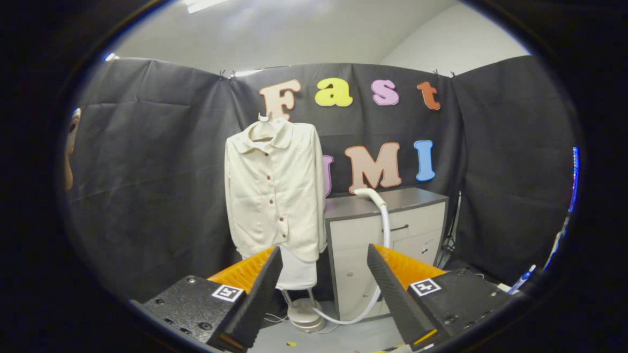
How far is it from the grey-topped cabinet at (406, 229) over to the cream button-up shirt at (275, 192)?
56.7 centimeters

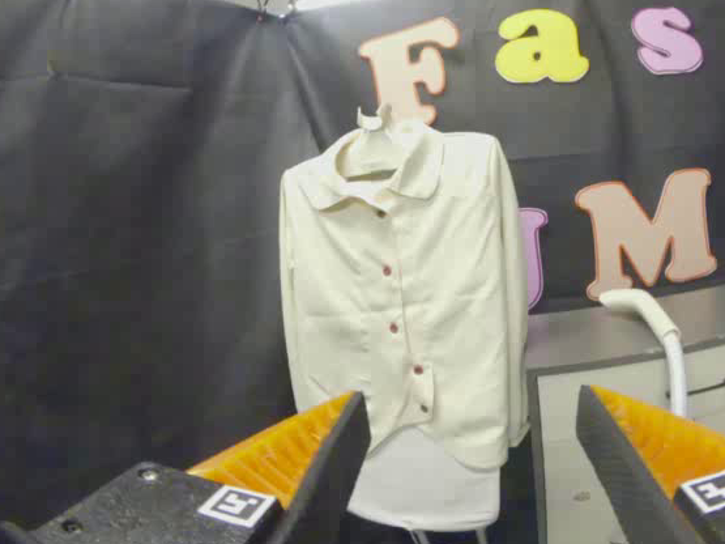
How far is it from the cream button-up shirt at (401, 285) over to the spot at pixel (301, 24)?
101.5 centimeters

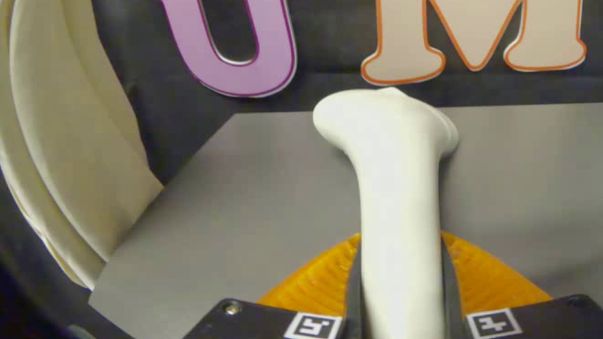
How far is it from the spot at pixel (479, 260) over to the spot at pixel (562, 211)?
12.2 centimeters

